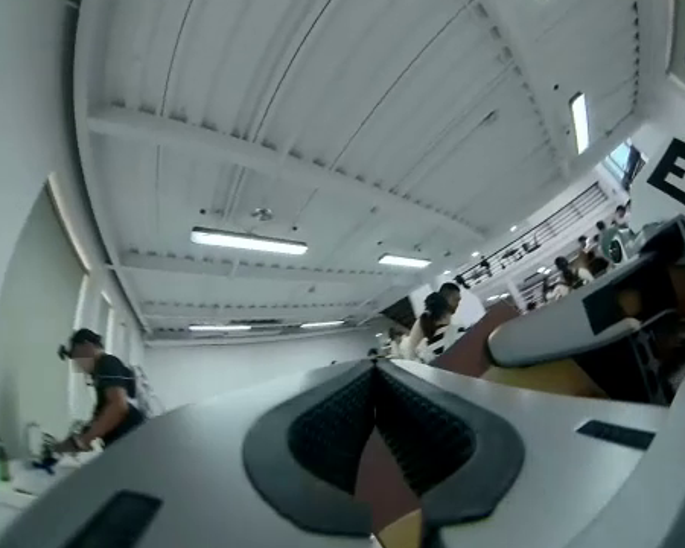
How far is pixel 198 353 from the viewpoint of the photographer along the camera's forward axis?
472.7cm

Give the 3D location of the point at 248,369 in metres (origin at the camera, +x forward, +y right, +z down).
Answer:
(5.126, -2.180, 2.216)

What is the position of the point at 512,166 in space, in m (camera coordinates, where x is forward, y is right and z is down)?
(2.401, 2.295, -1.434)

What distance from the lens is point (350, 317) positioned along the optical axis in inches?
221.27

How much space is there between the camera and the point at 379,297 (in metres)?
5.398

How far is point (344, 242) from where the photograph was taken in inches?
129.78

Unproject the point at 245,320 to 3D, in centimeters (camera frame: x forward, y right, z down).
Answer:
(485.8, -207.7, 101.5)

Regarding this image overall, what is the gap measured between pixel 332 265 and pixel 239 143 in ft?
8.403

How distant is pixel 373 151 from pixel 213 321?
4339mm

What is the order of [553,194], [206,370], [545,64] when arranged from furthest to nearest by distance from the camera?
[206,370] > [553,194] > [545,64]

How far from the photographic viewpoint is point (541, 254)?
4857mm

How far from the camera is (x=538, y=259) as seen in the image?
4.903 metres

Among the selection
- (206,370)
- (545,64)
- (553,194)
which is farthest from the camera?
(206,370)

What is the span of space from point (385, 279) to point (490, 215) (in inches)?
96.96

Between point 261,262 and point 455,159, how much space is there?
2.887 metres

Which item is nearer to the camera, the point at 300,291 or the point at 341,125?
the point at 341,125

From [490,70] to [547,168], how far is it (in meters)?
2.378

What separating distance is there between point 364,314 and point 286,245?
346.5 cm

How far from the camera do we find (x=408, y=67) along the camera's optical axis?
122.4 centimetres

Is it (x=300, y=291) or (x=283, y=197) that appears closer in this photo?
(x=283, y=197)

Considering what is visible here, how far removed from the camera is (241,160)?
1559mm

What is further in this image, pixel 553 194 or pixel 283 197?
pixel 553 194

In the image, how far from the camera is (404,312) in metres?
5.366
